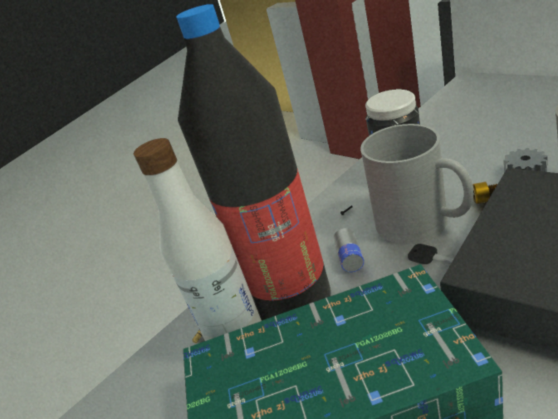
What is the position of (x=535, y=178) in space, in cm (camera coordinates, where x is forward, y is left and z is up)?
(53.6, -27.4, 3.3)

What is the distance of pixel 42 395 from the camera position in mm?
1671

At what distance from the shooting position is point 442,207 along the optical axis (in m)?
0.564

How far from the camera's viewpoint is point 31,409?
5.354 feet

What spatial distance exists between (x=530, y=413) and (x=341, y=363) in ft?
0.484

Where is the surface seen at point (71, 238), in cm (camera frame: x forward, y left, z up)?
(250.0, 103.1, -14.3)

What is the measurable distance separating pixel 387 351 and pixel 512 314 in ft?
0.389

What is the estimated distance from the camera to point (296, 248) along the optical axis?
1.555 ft

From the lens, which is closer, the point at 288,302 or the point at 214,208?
the point at 214,208

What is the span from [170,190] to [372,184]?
24.6cm

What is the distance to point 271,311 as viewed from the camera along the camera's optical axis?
1.678 feet

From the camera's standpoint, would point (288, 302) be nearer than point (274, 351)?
No

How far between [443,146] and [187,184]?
451 millimetres

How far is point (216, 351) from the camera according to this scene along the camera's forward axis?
1.436ft

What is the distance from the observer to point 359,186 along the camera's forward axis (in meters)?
0.702

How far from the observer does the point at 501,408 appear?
376mm

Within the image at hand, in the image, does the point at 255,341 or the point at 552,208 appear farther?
the point at 552,208
